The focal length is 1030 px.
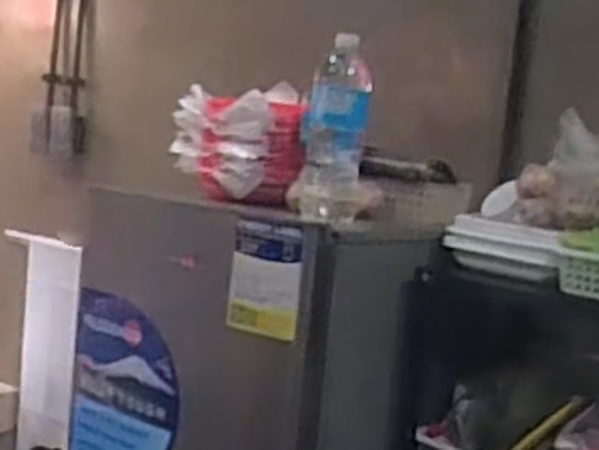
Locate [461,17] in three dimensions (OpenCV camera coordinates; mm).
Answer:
(281, -359, 1812)

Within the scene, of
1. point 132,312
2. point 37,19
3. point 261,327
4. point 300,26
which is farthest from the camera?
point 37,19

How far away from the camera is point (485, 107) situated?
5.871ft

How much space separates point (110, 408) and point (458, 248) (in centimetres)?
58.0

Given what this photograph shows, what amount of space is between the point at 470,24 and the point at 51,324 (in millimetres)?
1281

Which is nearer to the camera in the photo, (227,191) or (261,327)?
(261,327)

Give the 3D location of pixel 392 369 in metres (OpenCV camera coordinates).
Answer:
(0.134, 0.208, 1.480)

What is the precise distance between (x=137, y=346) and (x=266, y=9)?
758 millimetres

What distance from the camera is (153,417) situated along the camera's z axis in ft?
4.871

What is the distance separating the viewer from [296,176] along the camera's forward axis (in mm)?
1547

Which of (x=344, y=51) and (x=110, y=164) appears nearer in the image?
(x=344, y=51)

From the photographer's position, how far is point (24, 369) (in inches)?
99.33

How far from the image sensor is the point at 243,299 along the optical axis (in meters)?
1.382

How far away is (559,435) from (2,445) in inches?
62.21

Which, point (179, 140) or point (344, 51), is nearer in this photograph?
point (344, 51)

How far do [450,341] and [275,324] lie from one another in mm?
306

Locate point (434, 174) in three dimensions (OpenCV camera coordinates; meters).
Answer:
(0.213, -0.079, 1.633)

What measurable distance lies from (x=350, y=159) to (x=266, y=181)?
20.4 cm

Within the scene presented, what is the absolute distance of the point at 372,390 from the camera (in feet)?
4.849

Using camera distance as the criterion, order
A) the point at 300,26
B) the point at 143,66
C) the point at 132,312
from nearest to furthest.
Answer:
the point at 132,312
the point at 300,26
the point at 143,66

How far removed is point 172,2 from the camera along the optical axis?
2.166 m

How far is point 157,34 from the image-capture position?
2.211 meters

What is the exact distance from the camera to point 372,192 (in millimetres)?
1527
